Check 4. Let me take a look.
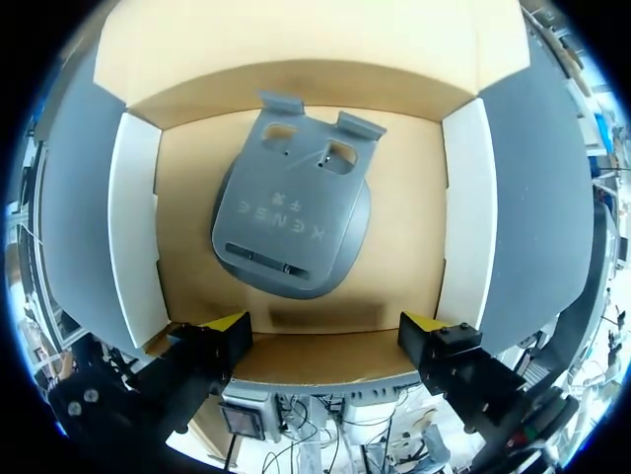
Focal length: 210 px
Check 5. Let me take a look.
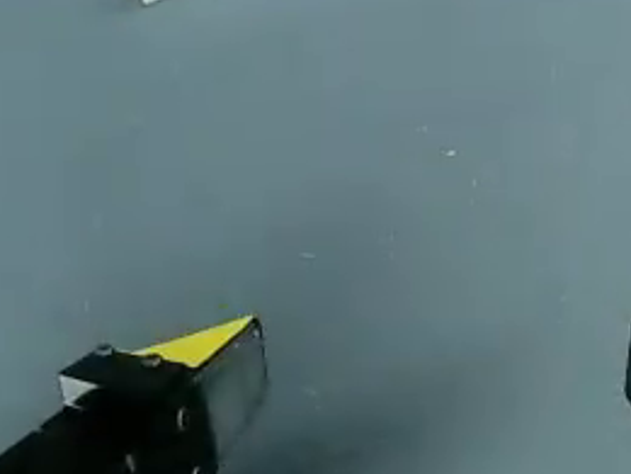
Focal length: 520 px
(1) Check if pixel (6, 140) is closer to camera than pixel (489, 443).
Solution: No.
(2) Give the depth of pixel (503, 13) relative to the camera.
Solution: 239 mm.
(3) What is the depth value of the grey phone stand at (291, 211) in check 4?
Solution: 109 mm.
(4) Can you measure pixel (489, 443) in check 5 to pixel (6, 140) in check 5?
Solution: 280 mm.
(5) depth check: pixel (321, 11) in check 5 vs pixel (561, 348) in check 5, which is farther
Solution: Pixel (321, 11) in check 5.
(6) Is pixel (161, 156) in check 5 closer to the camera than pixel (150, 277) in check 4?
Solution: No.
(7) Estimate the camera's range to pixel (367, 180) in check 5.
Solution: 226 mm.
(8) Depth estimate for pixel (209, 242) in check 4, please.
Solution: 128 mm.
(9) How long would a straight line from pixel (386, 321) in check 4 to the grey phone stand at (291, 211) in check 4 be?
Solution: 102 mm.
